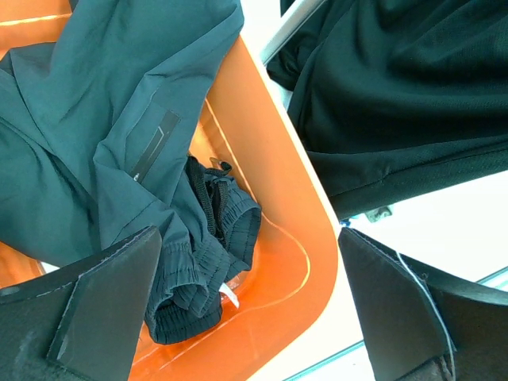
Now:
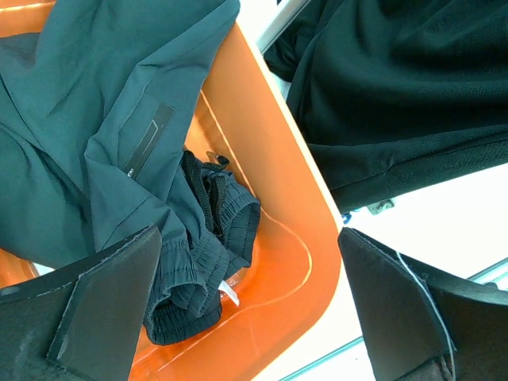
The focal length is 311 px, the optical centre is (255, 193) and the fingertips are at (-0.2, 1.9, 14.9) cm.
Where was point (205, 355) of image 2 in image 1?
[205, 355]
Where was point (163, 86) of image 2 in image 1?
[169, 94]
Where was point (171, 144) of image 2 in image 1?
[175, 150]
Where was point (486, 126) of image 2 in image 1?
[477, 137]
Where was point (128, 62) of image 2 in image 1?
[136, 71]
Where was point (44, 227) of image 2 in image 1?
[52, 228]
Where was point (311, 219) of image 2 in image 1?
[310, 224]
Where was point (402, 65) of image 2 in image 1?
[398, 78]
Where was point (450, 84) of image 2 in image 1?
[443, 97]
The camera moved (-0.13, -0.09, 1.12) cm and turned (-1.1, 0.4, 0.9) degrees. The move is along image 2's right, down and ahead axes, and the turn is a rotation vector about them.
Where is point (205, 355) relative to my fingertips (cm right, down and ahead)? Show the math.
In image 1: (205, 355)
Lens distortion: small
With the camera's turn undone = (205, 355) rotated by (1.1, -0.4, -0.9) degrees = (206, 348)
Disparity in y = 348 - 355 = -7 px, too small to triangulate
Estimated depth ~ 27.4 cm
Right of the camera ~ -4.4 cm
Down from the camera ~ 14.5 cm
Offset = (right, down, depth) - fingertips = (-4.4, 14.5, 27.4) - (-0.2, 1.9, 14.9) = (-4.2, 12.6, 12.5) cm
Would closing now pinch that exact spot? no
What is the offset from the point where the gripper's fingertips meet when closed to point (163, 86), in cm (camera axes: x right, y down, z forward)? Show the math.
In image 1: (169, 94)
Lens distortion: small
With the camera's turn undone = (169, 94) rotated by (1.1, -0.4, -0.9) degrees = (165, 89)
Disparity in y = 89 - 86 = 3 px, too small to triangulate
Estimated depth ~ 28.2 cm
Right of the camera = (x - centre x) * depth / focal length = (163 - 255) * 28.2 / 311 = -8.3 cm
Down from the camera = (y - centre y) * depth / focal length = (86 - 193) * 28.2 / 311 = -9.7 cm
Offset = (right, down, depth) - fingertips = (-8.3, -9.7, 28.2) - (-0.2, 1.9, 14.9) = (-8.1, -11.6, 13.3) cm
Would closing now pinch that exact spot? no
